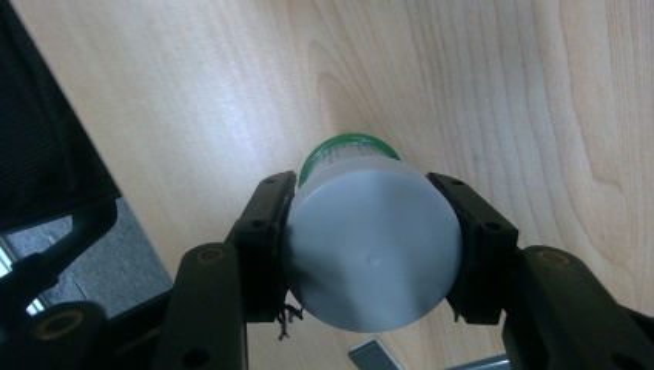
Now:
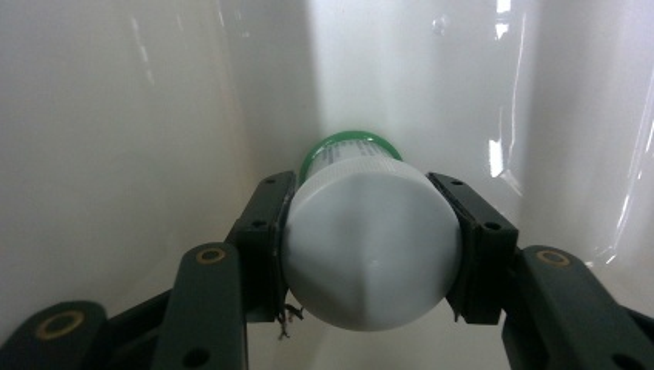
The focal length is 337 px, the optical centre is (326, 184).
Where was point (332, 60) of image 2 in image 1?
out of view
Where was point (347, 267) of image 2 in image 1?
moved
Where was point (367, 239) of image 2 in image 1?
moved
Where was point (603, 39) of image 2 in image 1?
out of view
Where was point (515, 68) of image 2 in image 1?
out of view
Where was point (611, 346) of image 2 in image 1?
on the gripper
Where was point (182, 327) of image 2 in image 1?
on the gripper
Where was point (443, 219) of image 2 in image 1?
moved
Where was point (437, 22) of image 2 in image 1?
out of view
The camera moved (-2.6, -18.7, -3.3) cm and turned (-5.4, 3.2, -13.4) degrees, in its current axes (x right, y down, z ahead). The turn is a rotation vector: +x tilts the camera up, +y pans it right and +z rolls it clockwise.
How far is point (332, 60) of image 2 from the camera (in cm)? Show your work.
Same point in image 1: out of view, so can't triangulate
Depth ≈ 12.0 cm
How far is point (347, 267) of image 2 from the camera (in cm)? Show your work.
Same point in image 1: it moved, so can't triangulate
Depth ≈ 8.0 cm
